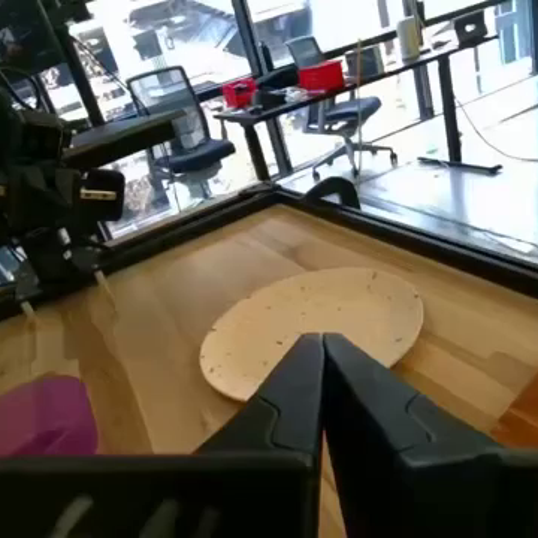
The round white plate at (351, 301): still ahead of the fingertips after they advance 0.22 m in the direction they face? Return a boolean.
True
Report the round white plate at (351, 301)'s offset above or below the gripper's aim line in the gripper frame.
It's 0.146 m down.
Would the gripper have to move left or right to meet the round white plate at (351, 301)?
For the round white plate at (351, 301), it's right.
